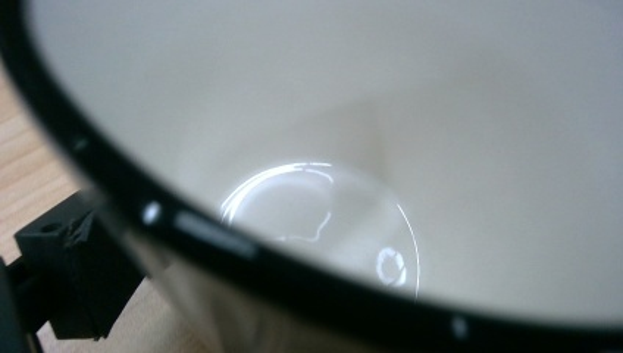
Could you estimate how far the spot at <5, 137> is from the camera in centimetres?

12.8

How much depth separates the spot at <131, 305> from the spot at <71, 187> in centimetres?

2.1

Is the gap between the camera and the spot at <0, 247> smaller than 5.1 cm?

no

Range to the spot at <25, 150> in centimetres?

12.6

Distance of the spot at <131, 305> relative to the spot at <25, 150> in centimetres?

8.1

